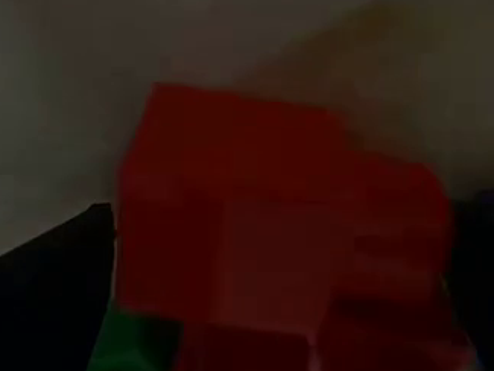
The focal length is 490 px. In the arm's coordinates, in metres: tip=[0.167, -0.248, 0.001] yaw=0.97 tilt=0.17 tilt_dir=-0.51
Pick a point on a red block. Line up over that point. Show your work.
Red block: pixel (277, 224)
Spot straight below the gripper: (281, 222)
Error right in the image: about -0.004 m
Error up in the image: about 0.018 m
Image right, in the arm's axes = (cos(yaw), sin(yaw)) = (cos(0.97), sin(0.97)) = (0.565, 0.825)
Image up, in the arm's axes = (-sin(yaw), cos(yaw)) = (-0.825, 0.565)
Move = error right * image right + error up * image up = -0.004 * (0.565, 0.825) + 0.018 * (-0.825, 0.565) = (-0.017, 0.007) m
Goal = tip + move = (0.167, -0.248) + (-0.017, 0.007) = (0.150, -0.241) m
Distance to move = sqrt((-0.017)^2 + 0.007^2) = 0.018 m
Lined up before moving (within 0.02 m)? 0.018 < 0.02, so yes
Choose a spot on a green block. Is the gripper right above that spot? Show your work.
Green block: pixel (126, 368)
Spot straight below the gripper: (281, 222)
Error right in the image: about -0.034 m
Error up in the image: about -0.025 m
Image right, in the arm's axes = (cos(yaw), sin(yaw)) = (cos(0.97), sin(0.97)) = (0.565, 0.825)
Image up, in the arm's axes = (-sin(yaw), cos(yaw)) = (-0.825, 0.565)
Move = error right * image right + error up * image up = -0.034 * (0.565, 0.825) + (-0.025) * (-0.825, 0.565) = (0.001, -0.042) m
Goal = tip + move = (0.167, -0.248) + (0.001, -0.042) = (0.168, -0.290) m
Distance to move = sqrt(0.001^2 + (-0.042)^2) = 0.042 m
Lined up (within 0.02 m)? 0.042 >= 0.02, so no
